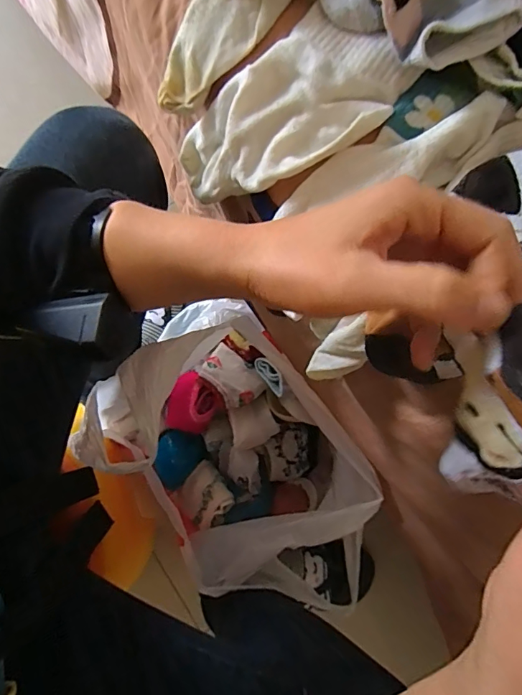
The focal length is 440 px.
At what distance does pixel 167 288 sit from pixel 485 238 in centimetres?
15.9

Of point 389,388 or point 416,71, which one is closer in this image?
point 416,71

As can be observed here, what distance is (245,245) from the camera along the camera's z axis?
20.9 centimetres

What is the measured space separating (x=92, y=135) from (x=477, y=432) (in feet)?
1.064

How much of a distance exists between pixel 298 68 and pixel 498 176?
0.141 meters

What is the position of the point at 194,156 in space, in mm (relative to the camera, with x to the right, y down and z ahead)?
(-57, -163, 358)

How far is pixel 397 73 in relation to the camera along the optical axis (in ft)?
0.863

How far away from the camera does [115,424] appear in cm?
63.3

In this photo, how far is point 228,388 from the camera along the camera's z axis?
0.614 metres

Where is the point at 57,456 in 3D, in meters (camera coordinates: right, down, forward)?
(-0.212, 0.111, 0.462)

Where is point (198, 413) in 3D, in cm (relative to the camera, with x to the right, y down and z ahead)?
(-8.9, 9.0, 62.8)

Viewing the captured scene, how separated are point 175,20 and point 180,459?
530 millimetres

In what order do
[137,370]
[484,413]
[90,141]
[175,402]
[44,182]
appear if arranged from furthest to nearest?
[175,402] > [137,370] > [90,141] > [44,182] > [484,413]

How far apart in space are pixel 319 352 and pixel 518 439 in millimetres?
173

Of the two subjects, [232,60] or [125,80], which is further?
[125,80]

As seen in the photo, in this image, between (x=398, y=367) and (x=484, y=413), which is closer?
(x=484, y=413)

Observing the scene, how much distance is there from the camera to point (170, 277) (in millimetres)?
236

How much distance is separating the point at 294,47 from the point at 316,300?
192 mm

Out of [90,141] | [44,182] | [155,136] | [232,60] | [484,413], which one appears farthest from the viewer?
[155,136]

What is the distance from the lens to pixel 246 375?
0.628m

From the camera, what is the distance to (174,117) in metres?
0.385

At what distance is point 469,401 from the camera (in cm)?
19.7

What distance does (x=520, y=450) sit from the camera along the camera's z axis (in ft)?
0.601
